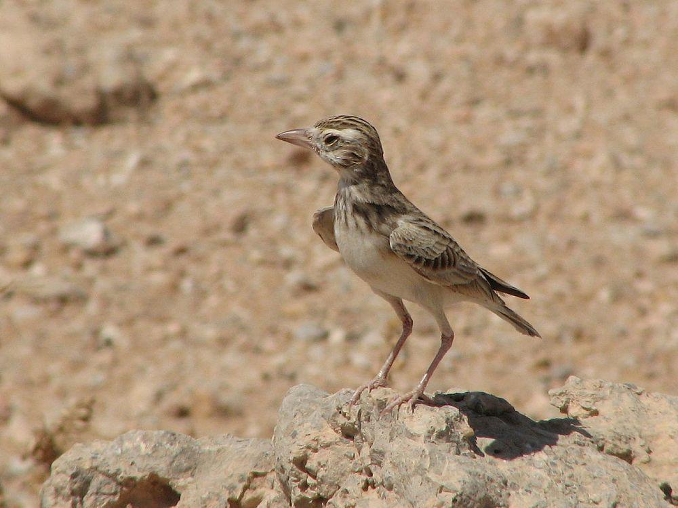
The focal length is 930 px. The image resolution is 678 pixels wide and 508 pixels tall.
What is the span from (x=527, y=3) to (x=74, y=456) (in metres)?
11.7

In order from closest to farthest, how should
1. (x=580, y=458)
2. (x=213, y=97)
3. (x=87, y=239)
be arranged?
(x=580, y=458)
(x=87, y=239)
(x=213, y=97)

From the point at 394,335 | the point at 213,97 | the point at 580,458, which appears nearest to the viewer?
the point at 580,458

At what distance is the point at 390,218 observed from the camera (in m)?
5.84

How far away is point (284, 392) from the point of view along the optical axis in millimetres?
9242

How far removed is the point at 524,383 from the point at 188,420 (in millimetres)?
3433

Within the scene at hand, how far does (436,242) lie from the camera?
5.75 m

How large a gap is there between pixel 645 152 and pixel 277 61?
5522mm

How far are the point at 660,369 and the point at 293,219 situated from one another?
4.62 m

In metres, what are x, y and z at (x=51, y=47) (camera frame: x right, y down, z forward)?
(-3.86, -2.78, 12.45)

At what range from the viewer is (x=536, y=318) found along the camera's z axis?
10.4 m

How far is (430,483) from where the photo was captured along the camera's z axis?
446cm

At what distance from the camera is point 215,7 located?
1471 cm

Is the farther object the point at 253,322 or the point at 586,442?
the point at 253,322

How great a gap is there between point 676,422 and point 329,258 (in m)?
6.01

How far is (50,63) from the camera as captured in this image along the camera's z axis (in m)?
12.2

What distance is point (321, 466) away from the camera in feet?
16.8

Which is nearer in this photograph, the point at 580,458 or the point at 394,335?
the point at 580,458

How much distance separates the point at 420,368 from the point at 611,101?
247 inches

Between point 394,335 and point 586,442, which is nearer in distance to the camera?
point 586,442

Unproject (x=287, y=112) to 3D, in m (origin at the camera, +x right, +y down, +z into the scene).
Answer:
(-0.73, -2.00, 13.04)

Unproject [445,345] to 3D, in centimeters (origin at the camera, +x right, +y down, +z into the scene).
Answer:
(69, 59, 605)

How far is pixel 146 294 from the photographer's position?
404 inches
